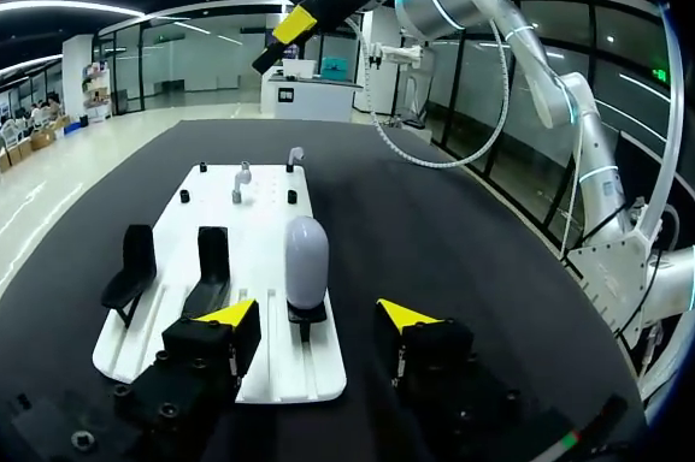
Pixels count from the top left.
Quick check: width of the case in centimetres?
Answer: ~2 centimeters.
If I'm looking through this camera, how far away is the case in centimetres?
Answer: ~12 centimeters.
